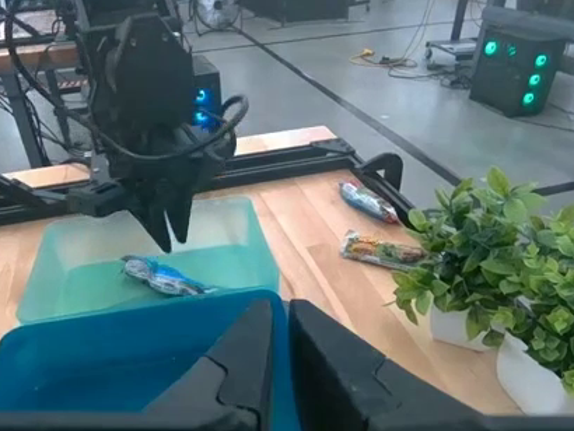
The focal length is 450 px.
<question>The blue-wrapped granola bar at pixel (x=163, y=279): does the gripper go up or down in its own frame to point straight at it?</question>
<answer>Down.</answer>
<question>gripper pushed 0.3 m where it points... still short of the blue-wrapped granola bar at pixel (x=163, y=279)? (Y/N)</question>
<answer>Y.</answer>
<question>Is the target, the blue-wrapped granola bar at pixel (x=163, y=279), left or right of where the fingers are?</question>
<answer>Left.</answer>
